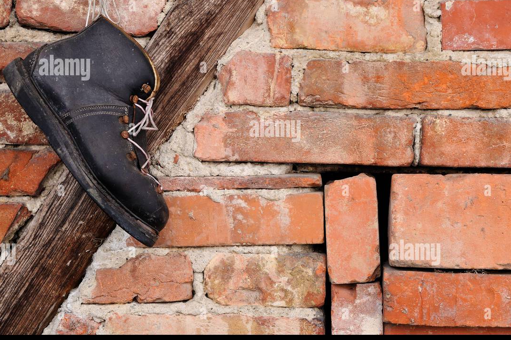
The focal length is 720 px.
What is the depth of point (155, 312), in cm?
90.4
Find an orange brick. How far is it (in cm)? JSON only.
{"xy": [407, 85], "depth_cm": 88.2}
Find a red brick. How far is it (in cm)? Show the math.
Pixel: (305, 138)
Edges: (196, 137), (412, 140)
Size in pixels = √((412 − 196)² + (140 − 137)²) = 216 px
True size ≈ 26.7 cm
Distance from the camera = focal length × true size ÷ size in pixels = 720 × 26.7 ÷ 216 = 89.0 cm
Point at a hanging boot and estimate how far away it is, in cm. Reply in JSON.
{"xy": [99, 114], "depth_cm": 81.6}
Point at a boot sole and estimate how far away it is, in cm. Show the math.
Pixel: (71, 152)
Edges: (7, 65), (149, 246)
Size in pixels = √((149 − 7)² + (246 − 65)²) = 230 px
True size ≈ 26.0 cm
Distance from the camera = focal length × true size ÷ size in pixels = 720 × 26.0 ÷ 230 = 81.4 cm
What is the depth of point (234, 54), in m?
0.894
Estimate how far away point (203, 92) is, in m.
0.903
